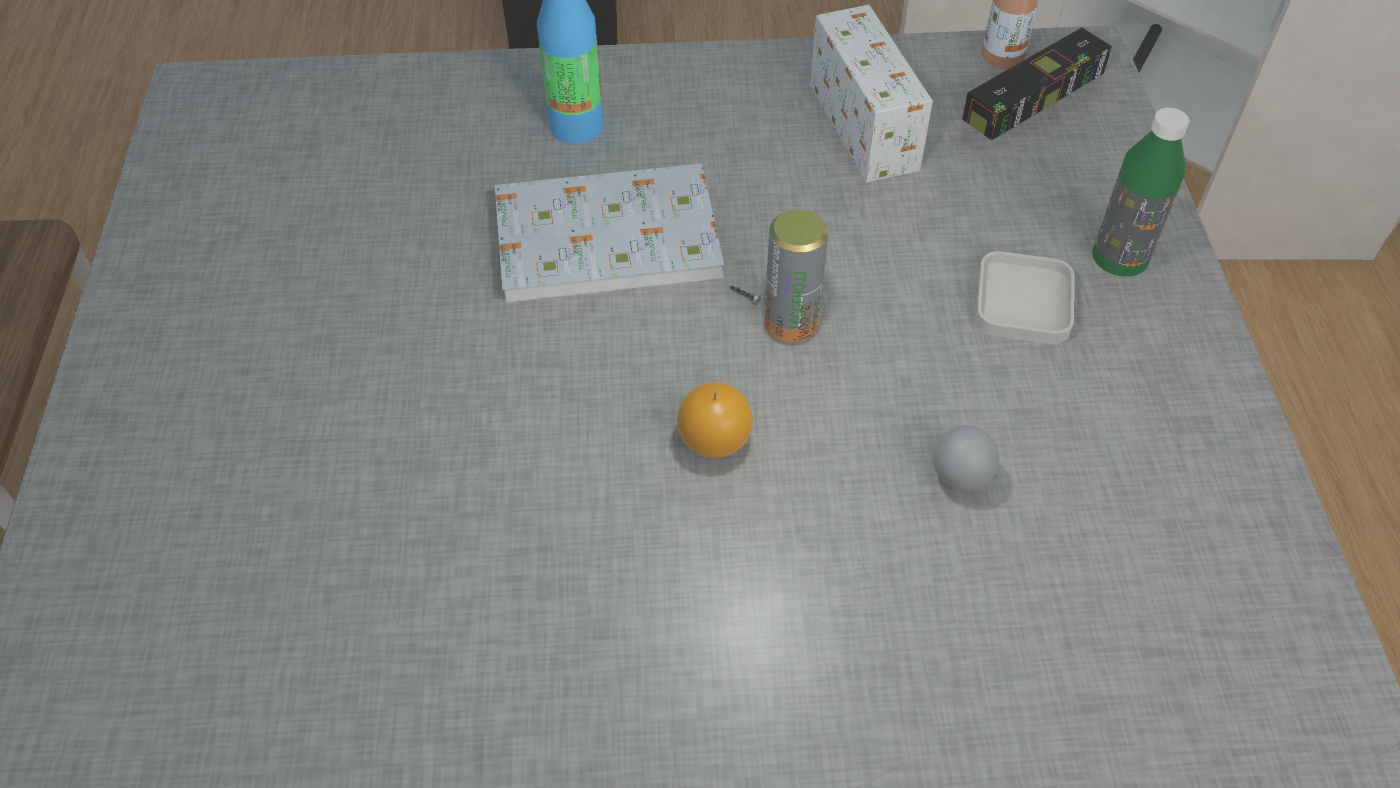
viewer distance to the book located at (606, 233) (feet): 4.2
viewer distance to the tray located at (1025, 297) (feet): 4.1
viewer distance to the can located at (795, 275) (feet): 3.7
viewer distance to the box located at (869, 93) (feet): 4.3
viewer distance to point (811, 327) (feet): 4.0
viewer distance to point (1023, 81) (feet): 4.6
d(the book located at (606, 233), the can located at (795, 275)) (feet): 0.8
